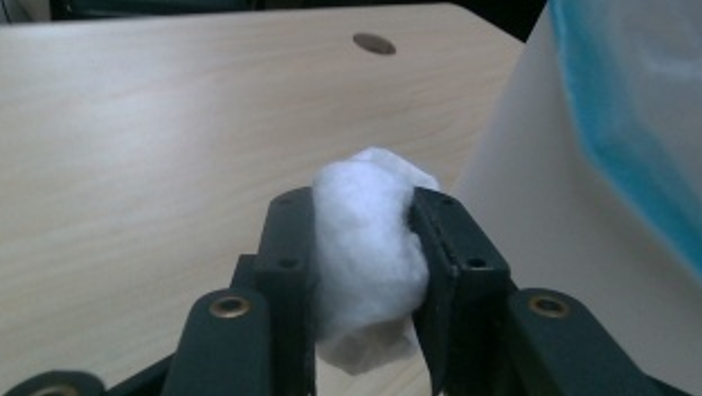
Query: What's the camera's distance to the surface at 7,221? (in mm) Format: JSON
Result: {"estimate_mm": 233}
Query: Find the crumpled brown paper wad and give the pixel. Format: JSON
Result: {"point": null}
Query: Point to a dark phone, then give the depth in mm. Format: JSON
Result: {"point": null, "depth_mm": null}
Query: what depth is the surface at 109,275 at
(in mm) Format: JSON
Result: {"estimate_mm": 228}
